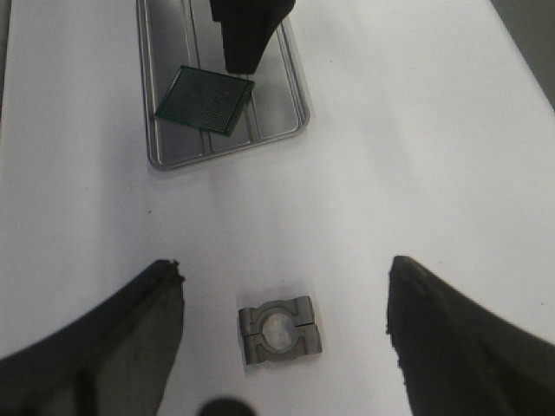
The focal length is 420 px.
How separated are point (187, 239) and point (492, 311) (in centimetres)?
22.8

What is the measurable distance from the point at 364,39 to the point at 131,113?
0.229 meters

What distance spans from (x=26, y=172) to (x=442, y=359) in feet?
1.382

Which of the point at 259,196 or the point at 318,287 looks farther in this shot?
the point at 259,196

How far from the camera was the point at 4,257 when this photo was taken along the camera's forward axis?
0.373 m

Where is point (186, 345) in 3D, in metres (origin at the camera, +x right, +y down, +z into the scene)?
(-0.067, 0.115, 0.314)

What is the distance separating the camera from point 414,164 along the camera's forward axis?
1.096 ft

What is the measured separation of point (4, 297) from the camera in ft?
1.174

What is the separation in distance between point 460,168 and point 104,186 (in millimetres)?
299

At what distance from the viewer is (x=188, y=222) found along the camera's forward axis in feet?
1.155

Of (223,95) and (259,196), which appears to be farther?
(223,95)

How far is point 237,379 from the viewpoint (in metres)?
0.298

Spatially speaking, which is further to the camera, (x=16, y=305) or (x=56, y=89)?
(x=56, y=89)

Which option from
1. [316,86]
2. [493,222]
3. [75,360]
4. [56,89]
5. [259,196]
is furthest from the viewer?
[56,89]

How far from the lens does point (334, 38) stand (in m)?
0.397

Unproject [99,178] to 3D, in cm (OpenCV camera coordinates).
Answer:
(-16.1, -0.9, 38.6)

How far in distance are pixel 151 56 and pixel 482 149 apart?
0.318 metres

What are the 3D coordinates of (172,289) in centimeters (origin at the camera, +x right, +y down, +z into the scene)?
(-2.6, 2.4, 10.3)

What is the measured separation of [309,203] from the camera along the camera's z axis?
1.112 ft

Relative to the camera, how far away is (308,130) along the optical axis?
364 millimetres

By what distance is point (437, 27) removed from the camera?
14.96 inches

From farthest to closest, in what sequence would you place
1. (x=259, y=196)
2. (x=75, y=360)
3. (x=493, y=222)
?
(x=259, y=196)
(x=493, y=222)
(x=75, y=360)

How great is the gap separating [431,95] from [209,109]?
0.193 metres
